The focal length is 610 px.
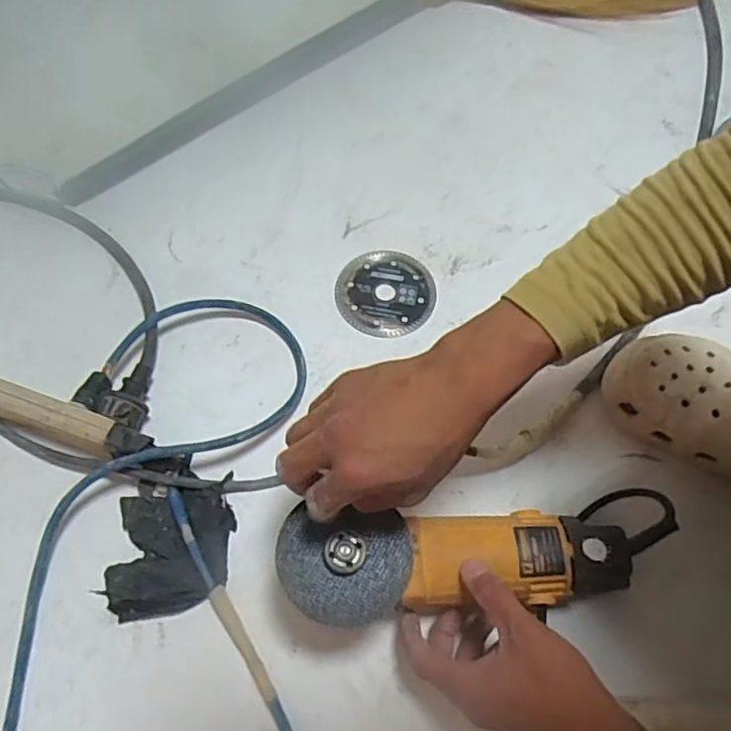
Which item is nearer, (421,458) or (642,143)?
(421,458)

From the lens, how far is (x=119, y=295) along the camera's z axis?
0.61 meters

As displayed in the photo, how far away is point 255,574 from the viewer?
48.8cm

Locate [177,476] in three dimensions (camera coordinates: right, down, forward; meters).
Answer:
(-0.155, 0.092, 0.509)

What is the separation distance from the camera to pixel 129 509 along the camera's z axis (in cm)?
50.6

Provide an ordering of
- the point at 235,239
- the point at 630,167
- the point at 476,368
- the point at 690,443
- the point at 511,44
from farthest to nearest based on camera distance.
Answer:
the point at 511,44 > the point at 630,167 > the point at 235,239 > the point at 690,443 > the point at 476,368

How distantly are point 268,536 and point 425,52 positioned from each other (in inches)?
24.04

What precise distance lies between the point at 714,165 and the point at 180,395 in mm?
443

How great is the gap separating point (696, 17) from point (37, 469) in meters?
0.94

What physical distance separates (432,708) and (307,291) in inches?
14.79

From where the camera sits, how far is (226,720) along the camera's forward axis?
1.487 feet

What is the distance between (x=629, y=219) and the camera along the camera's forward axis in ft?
1.18

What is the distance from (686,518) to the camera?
0.52 meters

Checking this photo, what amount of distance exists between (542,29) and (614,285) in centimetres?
58.5

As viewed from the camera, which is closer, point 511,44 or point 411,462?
point 411,462

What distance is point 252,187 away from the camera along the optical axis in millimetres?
655

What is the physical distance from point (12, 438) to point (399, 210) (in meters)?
0.43

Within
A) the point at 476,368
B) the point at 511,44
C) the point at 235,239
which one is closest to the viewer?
the point at 476,368

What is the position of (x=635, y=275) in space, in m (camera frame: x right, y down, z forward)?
(0.156, -0.052, 0.355)

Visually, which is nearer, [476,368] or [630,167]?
[476,368]

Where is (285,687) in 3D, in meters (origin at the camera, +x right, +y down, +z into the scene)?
(-0.059, 0.239, 0.456)

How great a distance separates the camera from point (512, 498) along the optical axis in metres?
0.53

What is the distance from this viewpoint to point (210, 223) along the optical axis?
63.4 cm
